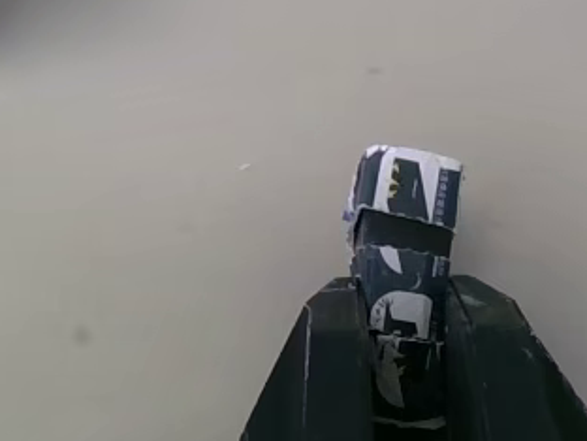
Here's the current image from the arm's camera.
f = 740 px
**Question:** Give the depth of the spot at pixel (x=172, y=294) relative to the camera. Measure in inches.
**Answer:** Approximately 5.6 inches.

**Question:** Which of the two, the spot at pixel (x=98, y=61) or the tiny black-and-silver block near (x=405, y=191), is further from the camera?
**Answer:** That's the spot at pixel (x=98, y=61).

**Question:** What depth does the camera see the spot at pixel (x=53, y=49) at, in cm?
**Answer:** Approximately 15.6 centimeters.

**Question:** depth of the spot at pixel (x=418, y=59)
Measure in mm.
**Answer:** Around 162 millimeters.

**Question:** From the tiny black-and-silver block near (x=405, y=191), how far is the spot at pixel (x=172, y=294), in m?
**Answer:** Around 0.053 meters, point to point.

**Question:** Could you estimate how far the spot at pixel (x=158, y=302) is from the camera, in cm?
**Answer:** The spot at pixel (x=158, y=302) sits about 14.3 centimeters away.

